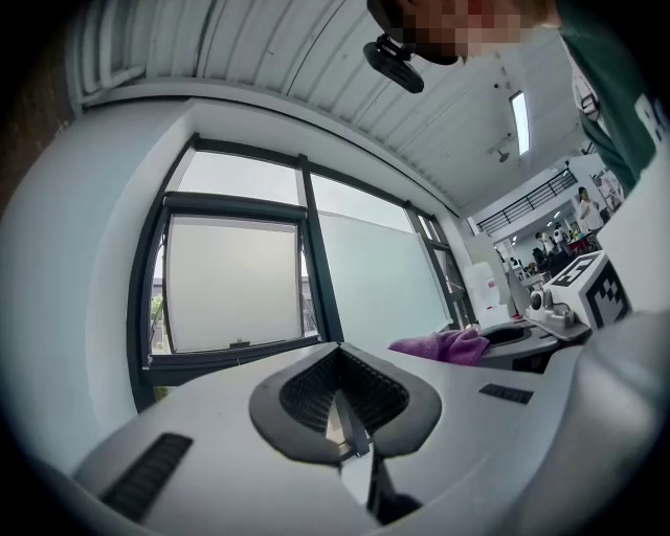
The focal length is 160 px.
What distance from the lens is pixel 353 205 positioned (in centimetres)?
153.7

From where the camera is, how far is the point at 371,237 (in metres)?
1.437

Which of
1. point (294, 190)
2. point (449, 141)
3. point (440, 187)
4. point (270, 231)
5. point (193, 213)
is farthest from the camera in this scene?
point (440, 187)

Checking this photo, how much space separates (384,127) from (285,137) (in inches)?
42.20

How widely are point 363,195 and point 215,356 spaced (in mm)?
1892

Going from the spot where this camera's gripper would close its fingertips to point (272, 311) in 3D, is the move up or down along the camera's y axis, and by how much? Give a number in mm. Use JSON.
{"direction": "down", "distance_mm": 219}

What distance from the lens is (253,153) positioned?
106.8 cm

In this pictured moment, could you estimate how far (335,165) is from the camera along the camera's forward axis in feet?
4.803

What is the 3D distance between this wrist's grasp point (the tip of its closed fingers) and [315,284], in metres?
0.758

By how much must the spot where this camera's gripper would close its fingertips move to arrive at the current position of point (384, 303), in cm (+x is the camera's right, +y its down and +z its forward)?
(38.0, 24.3, 111.1)

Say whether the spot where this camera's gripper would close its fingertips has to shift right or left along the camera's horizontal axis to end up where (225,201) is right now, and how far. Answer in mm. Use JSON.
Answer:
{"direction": "left", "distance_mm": 610}

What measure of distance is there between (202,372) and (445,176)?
3.439 metres

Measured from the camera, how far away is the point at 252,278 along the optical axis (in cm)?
87.4

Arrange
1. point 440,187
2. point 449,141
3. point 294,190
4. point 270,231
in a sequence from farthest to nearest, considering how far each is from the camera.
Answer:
point 440,187
point 449,141
point 294,190
point 270,231

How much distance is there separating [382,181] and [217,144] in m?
1.762

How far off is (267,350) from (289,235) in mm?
737

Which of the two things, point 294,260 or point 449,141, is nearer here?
point 294,260

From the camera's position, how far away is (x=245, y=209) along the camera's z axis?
0.786 meters

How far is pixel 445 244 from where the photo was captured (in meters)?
2.424

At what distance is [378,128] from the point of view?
4.429 feet

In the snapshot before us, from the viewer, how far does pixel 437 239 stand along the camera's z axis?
8.184ft

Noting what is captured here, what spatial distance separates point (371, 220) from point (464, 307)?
80.99 inches

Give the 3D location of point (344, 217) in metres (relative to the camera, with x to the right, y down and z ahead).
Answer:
(0.076, -0.429, 1.348)

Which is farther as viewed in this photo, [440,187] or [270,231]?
[440,187]

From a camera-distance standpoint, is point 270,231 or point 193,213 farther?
point 270,231

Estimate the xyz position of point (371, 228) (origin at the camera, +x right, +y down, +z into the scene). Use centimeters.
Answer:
(33.8, -36.4, 149.2)

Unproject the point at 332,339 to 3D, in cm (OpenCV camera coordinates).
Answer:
(-1.9, 36.6, 74.5)
